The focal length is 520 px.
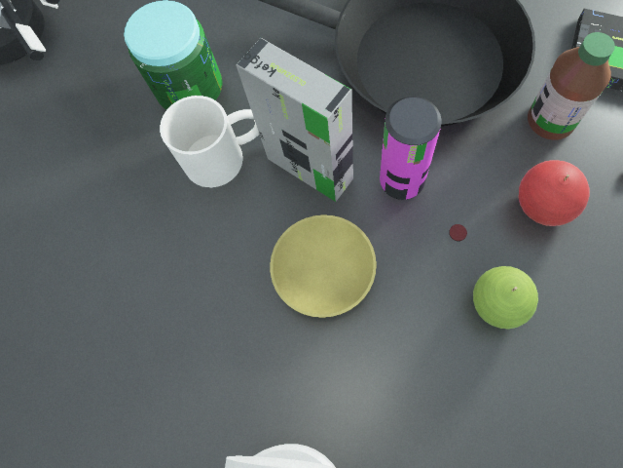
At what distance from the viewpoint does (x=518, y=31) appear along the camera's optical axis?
0.63m

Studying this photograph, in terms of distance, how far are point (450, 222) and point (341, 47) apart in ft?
0.83

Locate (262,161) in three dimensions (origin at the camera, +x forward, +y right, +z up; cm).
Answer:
(63.5, -5.9, 8.8)

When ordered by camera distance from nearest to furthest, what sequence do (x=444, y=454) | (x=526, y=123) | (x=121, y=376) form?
(x=444, y=454) < (x=121, y=376) < (x=526, y=123)

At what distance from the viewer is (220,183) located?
623 millimetres

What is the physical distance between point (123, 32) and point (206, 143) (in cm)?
21.8

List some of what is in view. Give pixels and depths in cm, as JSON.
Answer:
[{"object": "bowl", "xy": [322, 266], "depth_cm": 57.9}, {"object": "box", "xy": [300, 117], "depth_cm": 47.5}, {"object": "can", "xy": [408, 146], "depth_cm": 48.5}, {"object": "pan", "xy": [429, 51], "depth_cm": 66.5}]

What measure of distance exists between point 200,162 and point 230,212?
0.07m

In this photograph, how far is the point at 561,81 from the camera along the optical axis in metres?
0.53

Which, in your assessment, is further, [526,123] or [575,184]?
[526,123]

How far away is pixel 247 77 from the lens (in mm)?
476

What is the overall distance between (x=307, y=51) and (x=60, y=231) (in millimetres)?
376

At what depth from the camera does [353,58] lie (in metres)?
0.66

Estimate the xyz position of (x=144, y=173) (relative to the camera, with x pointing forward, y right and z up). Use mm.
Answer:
(642, -201, 74)

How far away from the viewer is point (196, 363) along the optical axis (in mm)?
559

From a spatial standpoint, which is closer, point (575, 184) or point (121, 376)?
point (575, 184)

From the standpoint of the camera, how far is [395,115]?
48.8 cm

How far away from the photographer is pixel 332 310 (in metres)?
0.55
